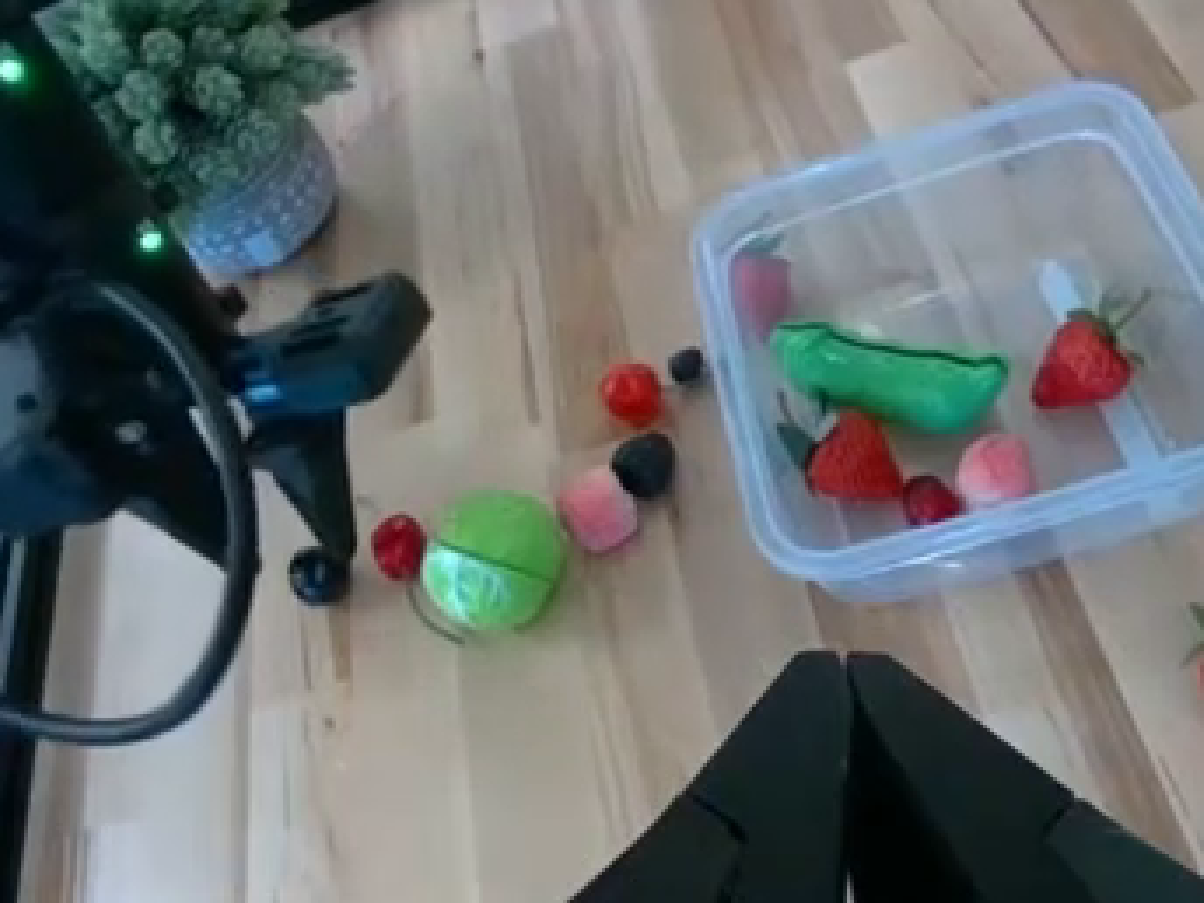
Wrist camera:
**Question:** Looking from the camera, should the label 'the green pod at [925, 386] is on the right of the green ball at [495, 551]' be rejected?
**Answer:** No

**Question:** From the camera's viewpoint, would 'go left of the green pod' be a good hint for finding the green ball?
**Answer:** Yes

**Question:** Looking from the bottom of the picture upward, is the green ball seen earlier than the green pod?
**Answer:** Yes

